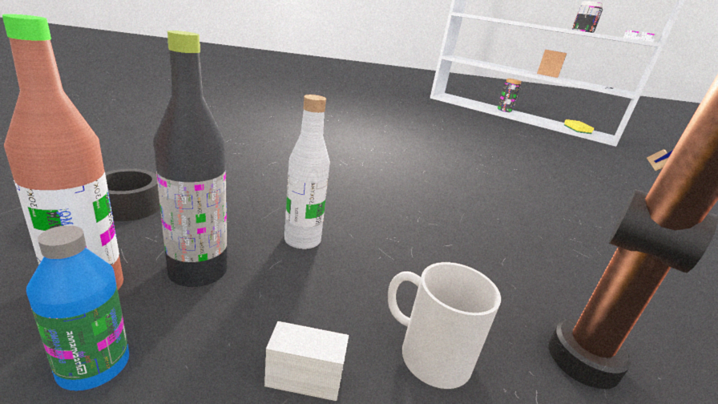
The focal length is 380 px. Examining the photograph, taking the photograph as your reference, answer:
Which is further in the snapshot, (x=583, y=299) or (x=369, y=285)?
(x=583, y=299)

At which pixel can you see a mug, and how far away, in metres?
[443, 329], 0.378 metres

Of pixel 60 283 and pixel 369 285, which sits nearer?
pixel 60 283

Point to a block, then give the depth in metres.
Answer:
(655, 157), 0.660 metres

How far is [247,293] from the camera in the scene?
49.7 centimetres

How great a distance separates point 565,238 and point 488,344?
1.284 feet

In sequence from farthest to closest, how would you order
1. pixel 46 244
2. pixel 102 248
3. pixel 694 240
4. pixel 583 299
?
pixel 583 299
pixel 102 248
pixel 694 240
pixel 46 244

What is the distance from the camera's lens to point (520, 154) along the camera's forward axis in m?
1.24

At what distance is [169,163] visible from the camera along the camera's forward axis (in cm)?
41.6

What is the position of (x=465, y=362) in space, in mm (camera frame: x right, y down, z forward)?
(111, 167, 397)

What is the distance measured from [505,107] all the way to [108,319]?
1.76m

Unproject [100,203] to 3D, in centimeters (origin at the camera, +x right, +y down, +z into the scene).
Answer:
(-28.0, 0.1, 41.4)

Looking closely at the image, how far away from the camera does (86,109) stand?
103.2 centimetres

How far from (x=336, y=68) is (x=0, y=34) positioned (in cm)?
161.3

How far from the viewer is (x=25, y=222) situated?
56.3 centimetres

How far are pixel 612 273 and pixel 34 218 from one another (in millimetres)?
603

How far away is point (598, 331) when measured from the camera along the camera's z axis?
430 mm

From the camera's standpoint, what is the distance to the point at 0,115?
90.8 cm

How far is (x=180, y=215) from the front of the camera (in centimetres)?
44.4
